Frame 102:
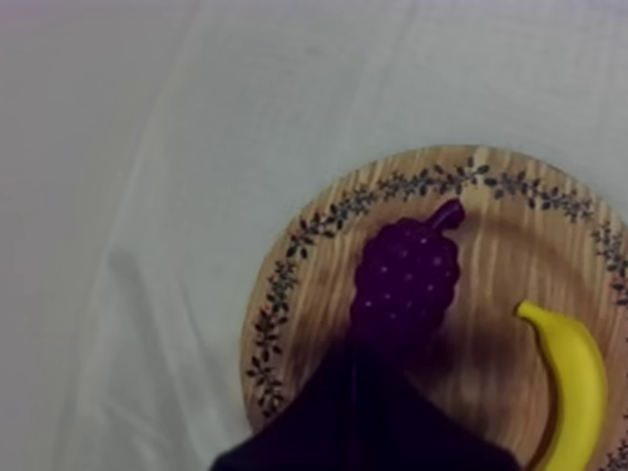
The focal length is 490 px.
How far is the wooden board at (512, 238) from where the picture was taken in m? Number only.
0.331
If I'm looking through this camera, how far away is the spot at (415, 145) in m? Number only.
0.371
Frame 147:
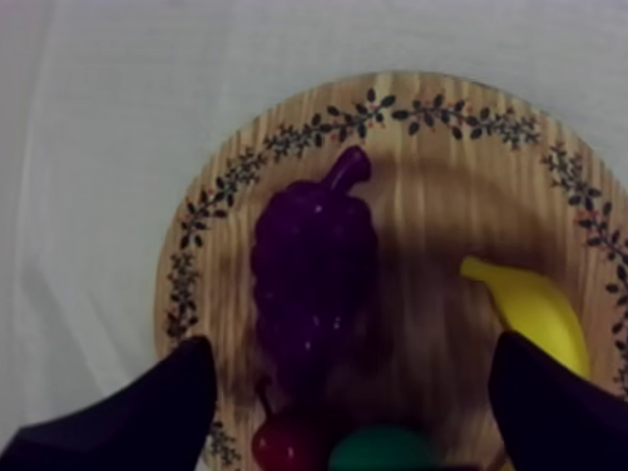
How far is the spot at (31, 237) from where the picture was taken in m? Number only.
0.393
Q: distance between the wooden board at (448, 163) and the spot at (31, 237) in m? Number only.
0.362
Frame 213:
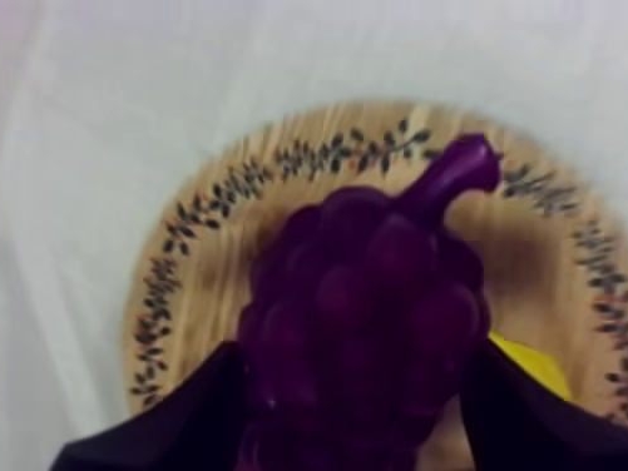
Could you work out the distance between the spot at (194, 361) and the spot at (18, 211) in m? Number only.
0.207
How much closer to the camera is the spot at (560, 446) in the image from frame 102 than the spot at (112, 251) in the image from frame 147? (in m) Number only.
0.082
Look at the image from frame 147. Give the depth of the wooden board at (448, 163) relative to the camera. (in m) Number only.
0.267
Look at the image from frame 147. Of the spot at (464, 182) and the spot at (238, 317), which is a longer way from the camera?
spot at (238, 317)
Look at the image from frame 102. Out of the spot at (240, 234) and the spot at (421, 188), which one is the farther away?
spot at (240, 234)
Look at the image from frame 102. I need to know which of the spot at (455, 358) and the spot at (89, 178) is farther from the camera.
spot at (89, 178)
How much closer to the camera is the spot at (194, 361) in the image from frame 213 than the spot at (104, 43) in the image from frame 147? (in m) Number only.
0.060
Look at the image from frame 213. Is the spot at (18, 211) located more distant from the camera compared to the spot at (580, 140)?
Yep
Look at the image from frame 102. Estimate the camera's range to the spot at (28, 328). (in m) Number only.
0.413
